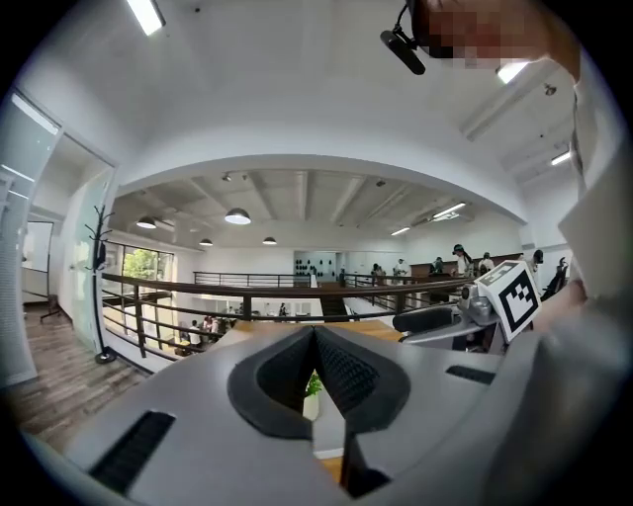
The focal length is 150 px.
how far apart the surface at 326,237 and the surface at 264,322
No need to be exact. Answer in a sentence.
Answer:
The actual distance between the surface at 326,237 and the surface at 264,322 is close to 6.1m.
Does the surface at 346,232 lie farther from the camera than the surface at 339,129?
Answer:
yes
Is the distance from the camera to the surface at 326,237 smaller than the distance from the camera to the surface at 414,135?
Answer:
no
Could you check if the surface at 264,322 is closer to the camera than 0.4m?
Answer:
no
